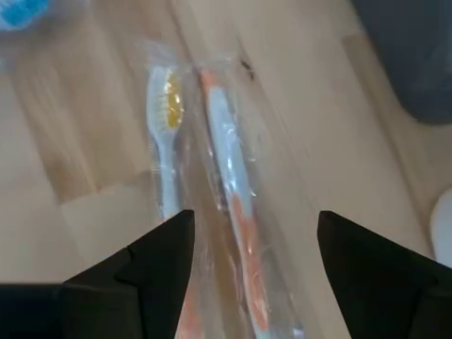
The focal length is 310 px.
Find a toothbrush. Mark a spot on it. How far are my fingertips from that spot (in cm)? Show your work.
Where the fingertips would meet: at (257, 222), depth ≈ 10.9 cm
Toothbrush: at (222, 125), depth ≈ 14.2 cm
Ahead = object depth - fingertip depth = 14.2 - 10.9 = 3.3 cm
Right of the fingertips ≈ -1.3 cm
Down from the fingertips ≈ -3.9 cm
Straight-line distance = sqrt(ahead^2 + right^2 + down^2) = sqrt(3.3^2 + (-1.3)^2 + (-3.9)^2) = 5.3 cm
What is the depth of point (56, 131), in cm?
13.2
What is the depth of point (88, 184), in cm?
13.2
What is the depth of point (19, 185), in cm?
12.8
